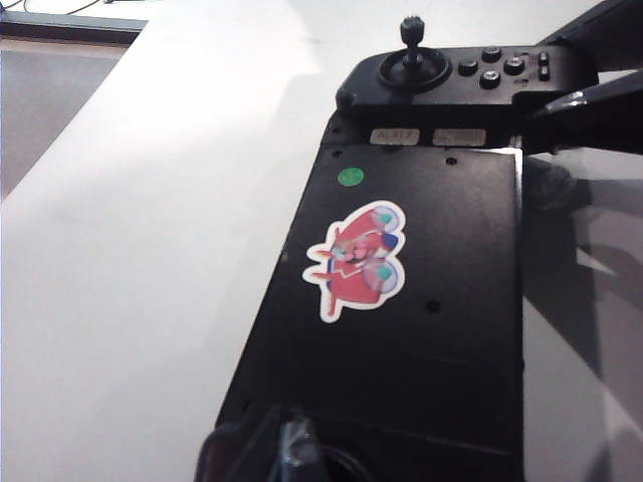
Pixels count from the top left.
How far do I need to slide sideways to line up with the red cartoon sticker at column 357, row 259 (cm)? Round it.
right 2 cm
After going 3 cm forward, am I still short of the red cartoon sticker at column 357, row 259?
yes
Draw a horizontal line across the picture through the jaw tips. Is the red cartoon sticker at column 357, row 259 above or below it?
above
